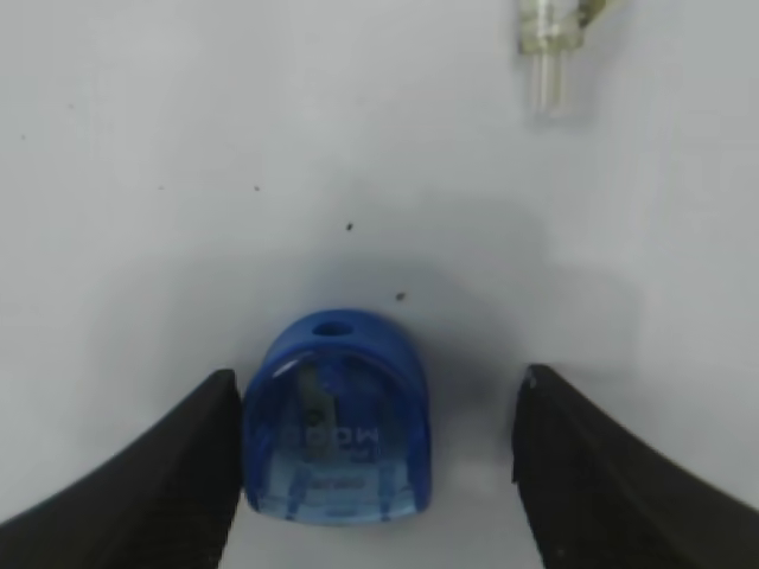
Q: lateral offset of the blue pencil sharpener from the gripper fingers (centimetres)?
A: Left: 0.8 cm
